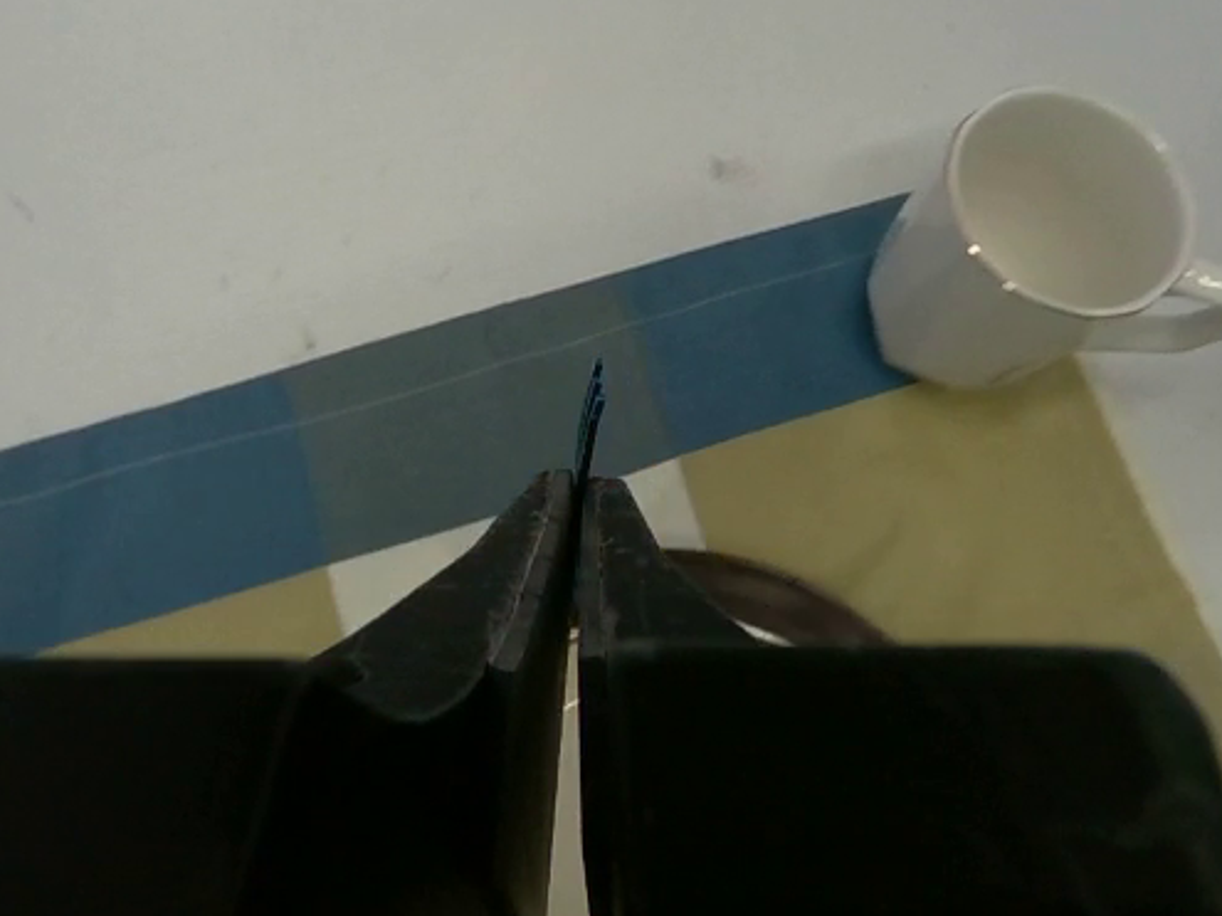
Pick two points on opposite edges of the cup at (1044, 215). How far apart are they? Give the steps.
Real size ≈ 8.8 cm
Edges: (1021, 89), (1069, 352)
Size in the image = √((1069 - 1021)² + (352 - 89)²) = 267 px
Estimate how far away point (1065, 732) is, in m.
0.032
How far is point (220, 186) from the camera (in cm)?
40.0
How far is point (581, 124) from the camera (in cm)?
42.4
